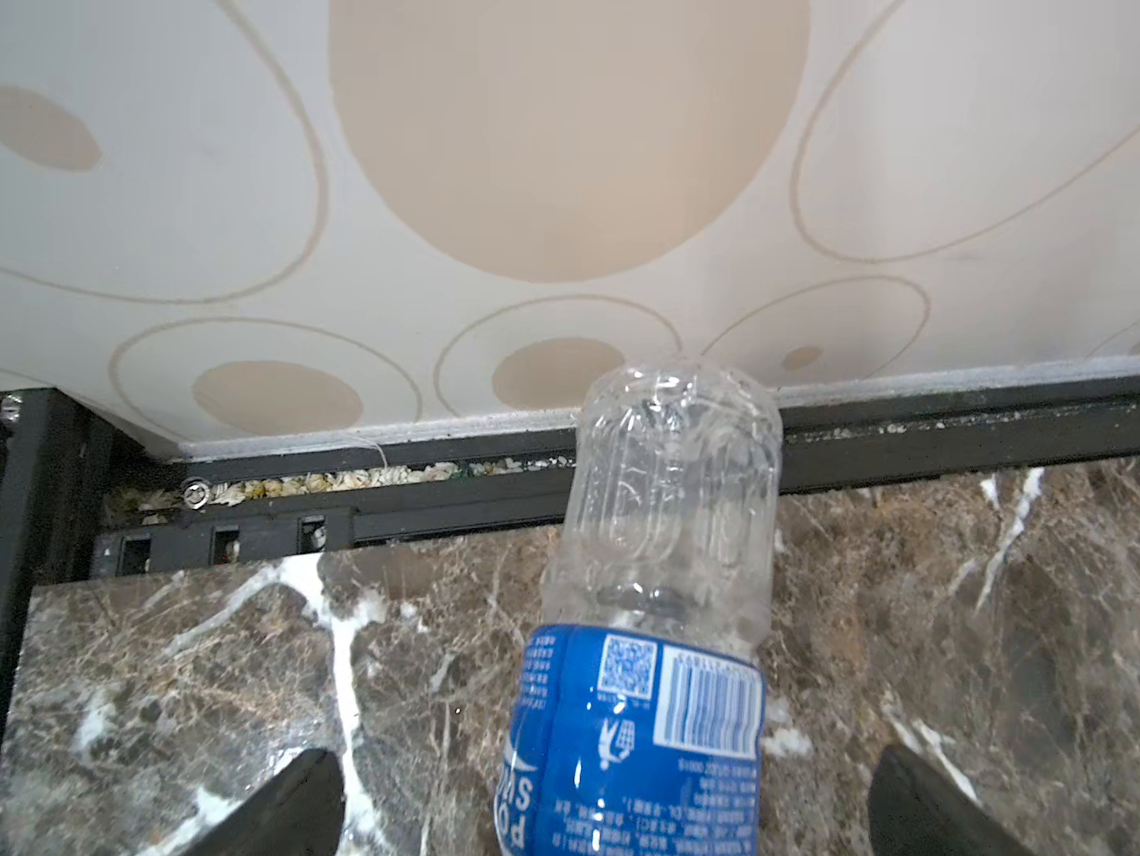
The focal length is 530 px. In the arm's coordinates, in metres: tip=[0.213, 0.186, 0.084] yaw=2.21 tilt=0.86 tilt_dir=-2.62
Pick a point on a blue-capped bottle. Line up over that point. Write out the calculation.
Blue-capped bottle: at (631, 764)
Where the gripper would land: (585, 774)
Gap right in the picture ≈ 0.010 m
Gap up in the picture ≈ 0.001 m
Picture right, in the arm's axes = (cos(yaw), sin(yaw)) = (cos(2.21), sin(2.21)) = (-0.597, 0.803)
Picture up, in the arm's axes = (-sin(yaw), cos(yaw)) = (-0.803, -0.597)
Move = gap right * picture right + gap up * picture up = 0.010 * (-0.597, 0.803) + 0.001 * (-0.803, -0.597) = (-0.007, 0.007) m
Goal = tip + move = (0.213, 0.186) + (-0.007, 0.007) = (0.206, 0.193) m
Distance to move = sqrt((-0.007)^2 + 0.007^2) = 0.010 m
Lined up to begin with (within 0.02 m)? 0.010 < 0.02, so yes
